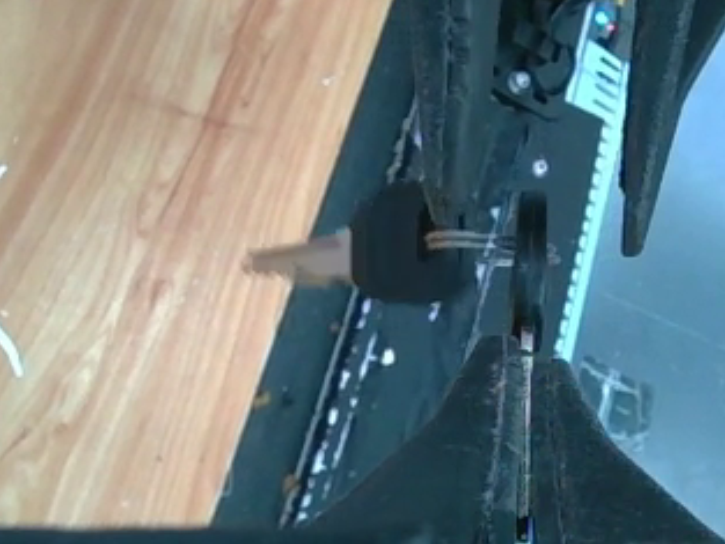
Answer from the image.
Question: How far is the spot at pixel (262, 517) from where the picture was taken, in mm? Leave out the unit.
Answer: 482

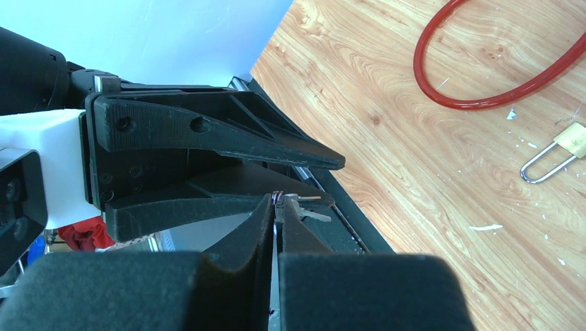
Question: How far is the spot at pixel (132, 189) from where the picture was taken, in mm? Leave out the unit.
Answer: 153

